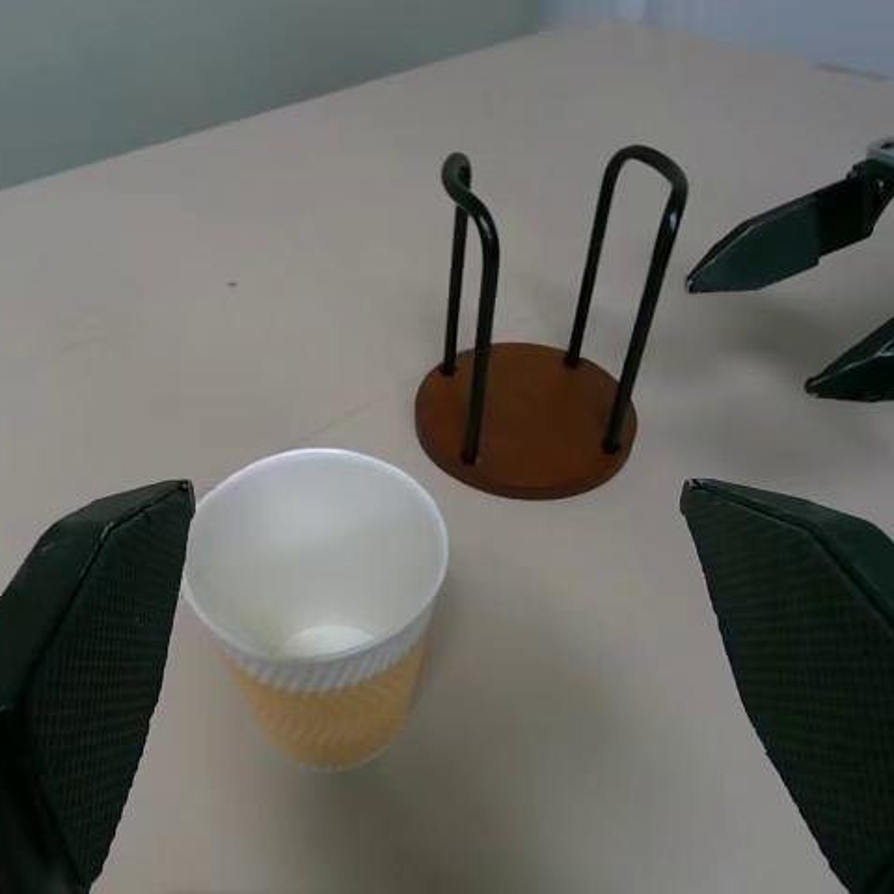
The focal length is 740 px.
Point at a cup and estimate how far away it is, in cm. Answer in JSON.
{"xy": [315, 554], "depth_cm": 23.5}
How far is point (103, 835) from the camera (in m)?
0.073
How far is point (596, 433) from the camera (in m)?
0.334
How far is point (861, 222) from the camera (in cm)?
26.7
